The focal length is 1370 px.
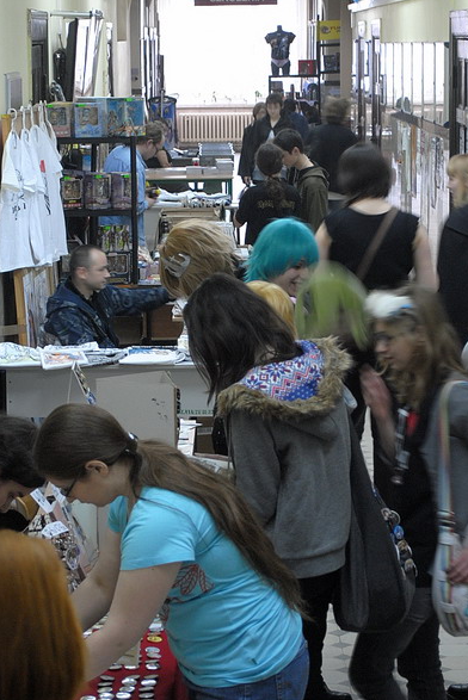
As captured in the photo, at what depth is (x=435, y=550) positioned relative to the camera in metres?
3.64

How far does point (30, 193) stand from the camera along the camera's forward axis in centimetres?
813

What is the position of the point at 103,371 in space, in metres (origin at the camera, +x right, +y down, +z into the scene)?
(-0.60, 0.10, 6.28)

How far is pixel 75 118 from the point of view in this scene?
381 inches

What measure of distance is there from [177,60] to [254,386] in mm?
35244

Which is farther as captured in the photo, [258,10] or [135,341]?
[258,10]

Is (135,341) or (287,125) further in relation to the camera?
(287,125)

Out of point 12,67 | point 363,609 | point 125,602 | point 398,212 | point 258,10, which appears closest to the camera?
point 125,602

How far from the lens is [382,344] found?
3526 millimetres

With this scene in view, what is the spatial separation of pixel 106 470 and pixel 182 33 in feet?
118

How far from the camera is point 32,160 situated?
27.2 feet

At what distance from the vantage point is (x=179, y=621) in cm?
277

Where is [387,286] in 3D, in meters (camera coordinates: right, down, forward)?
(0.61, -0.25, 5.47)

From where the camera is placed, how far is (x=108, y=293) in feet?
23.7

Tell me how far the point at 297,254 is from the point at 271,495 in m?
1.66

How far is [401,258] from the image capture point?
544 cm

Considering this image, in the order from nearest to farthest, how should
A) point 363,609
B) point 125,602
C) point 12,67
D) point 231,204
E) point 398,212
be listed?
point 125,602 < point 363,609 < point 398,212 < point 12,67 < point 231,204

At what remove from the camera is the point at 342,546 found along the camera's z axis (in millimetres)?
3243

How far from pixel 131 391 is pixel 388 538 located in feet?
3.52

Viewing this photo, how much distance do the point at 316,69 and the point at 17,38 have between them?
16.9m

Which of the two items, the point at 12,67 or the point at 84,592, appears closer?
the point at 84,592

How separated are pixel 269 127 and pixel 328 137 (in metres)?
3.49

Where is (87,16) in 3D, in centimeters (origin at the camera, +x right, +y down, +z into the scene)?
(-119, -272, 1123)
